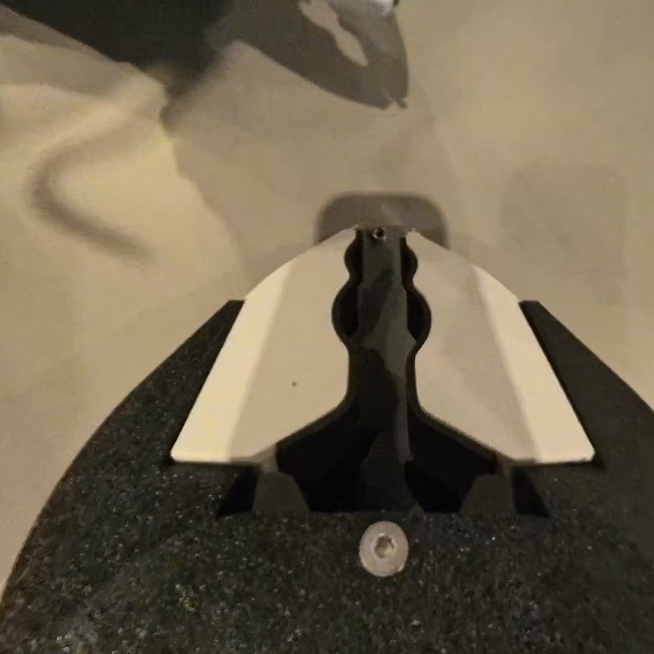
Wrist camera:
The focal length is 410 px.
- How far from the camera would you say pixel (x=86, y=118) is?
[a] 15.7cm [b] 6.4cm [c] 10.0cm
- [a]
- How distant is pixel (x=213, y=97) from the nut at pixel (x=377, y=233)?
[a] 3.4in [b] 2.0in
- [a]
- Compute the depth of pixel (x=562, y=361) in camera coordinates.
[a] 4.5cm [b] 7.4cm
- [b]
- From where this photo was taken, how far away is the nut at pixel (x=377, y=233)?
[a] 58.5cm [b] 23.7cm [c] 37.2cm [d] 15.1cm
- [d]
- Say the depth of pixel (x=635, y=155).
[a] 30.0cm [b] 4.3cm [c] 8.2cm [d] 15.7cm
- [d]
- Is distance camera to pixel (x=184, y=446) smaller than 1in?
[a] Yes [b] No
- [b]
